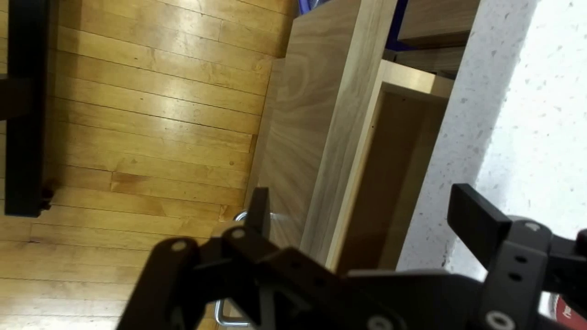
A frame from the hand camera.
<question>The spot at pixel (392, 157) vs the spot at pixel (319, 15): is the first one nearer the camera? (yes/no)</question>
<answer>No</answer>
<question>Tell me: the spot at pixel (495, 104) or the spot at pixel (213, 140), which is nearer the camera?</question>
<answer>spot at pixel (495, 104)</answer>
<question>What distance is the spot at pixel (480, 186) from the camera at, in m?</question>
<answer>0.166</answer>
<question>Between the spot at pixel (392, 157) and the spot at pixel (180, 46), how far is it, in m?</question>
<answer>0.810</answer>
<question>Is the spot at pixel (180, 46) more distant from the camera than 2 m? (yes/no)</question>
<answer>No</answer>
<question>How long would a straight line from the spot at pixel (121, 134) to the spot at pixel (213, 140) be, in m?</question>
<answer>0.254</answer>
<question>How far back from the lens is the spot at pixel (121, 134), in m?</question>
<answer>0.954</answer>
